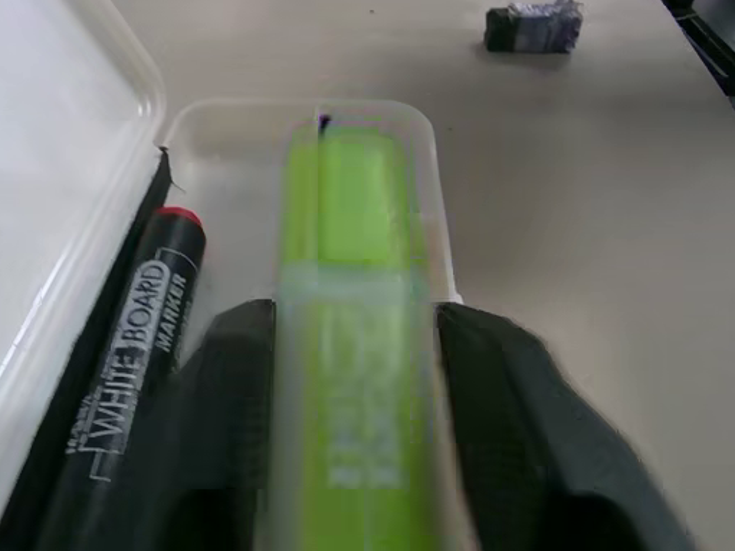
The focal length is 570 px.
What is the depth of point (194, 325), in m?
0.147
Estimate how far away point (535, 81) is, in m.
0.243
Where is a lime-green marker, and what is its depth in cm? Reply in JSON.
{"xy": [353, 370], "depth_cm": 9.6}
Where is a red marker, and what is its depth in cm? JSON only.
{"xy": [102, 426], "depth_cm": 10.9}
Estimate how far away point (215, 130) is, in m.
0.207
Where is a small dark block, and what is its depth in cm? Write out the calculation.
Position in the image: (532, 26)
Edges: (486, 24), (581, 24)
Size in pixels = 581 - 486 = 95 px
Real size: about 4.1 cm
Depth = focal length * real size / size in pixels = 570 * 4.1 / 95 = 24.6 cm
